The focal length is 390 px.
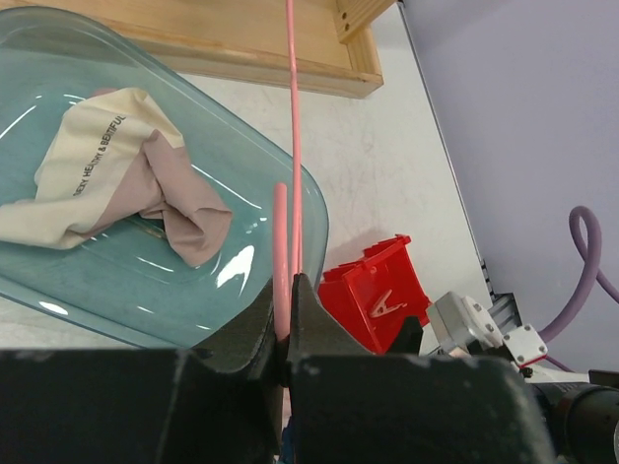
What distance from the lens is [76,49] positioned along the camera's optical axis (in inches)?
14.18

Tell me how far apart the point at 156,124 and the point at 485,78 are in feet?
2.153

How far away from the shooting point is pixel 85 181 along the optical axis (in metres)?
0.346

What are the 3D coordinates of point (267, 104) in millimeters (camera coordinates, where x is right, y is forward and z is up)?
(-59, 544, 178)

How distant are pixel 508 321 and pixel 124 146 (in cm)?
78.5

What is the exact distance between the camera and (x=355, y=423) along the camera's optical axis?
3.0 cm

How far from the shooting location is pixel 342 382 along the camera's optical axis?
0.032 meters

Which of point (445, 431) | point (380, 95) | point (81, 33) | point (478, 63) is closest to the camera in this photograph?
point (445, 431)

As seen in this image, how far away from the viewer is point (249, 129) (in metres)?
0.424

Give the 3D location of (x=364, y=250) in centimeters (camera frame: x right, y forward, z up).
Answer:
(8.4, 59.5, -2.9)

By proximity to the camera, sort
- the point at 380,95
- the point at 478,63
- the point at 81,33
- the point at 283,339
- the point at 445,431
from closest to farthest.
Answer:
1. the point at 445,431
2. the point at 283,339
3. the point at 81,33
4. the point at 380,95
5. the point at 478,63

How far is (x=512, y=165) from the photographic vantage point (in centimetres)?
76.8

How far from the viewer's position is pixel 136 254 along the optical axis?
399 millimetres

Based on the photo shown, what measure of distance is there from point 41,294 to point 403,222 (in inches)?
21.07

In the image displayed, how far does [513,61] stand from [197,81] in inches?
23.21

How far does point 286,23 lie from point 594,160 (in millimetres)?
567

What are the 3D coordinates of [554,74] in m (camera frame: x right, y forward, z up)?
(0.431, 0.680, 0.278)

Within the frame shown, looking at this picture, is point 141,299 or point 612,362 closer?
point 141,299

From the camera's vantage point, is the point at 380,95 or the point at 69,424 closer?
the point at 69,424

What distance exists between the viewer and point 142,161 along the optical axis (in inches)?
15.09

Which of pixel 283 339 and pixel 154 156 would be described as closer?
pixel 283 339

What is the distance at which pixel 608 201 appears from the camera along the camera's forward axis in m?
0.662

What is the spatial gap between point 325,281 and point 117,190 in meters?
0.281
